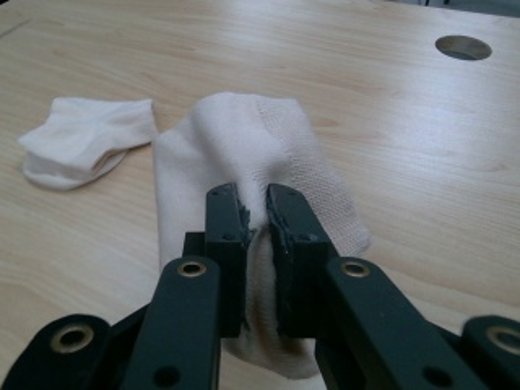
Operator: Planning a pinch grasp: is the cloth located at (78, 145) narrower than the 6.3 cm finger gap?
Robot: No.
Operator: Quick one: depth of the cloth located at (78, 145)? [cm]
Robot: 24.9 cm.
